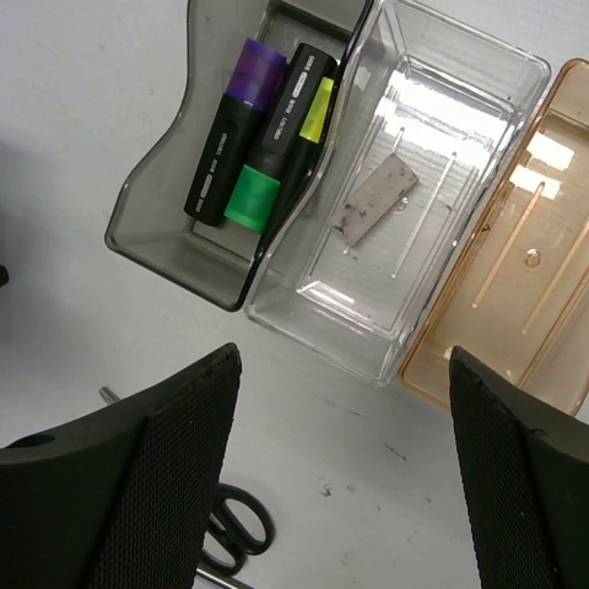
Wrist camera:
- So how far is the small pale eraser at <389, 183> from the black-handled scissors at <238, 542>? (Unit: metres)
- 0.260 m
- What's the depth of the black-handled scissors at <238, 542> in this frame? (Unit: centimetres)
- 32.8 cm
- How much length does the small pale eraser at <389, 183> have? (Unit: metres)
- 0.053 m
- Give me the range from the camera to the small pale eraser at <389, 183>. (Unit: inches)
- 10.5 in
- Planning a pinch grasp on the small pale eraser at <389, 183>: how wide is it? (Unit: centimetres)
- 2.0 cm
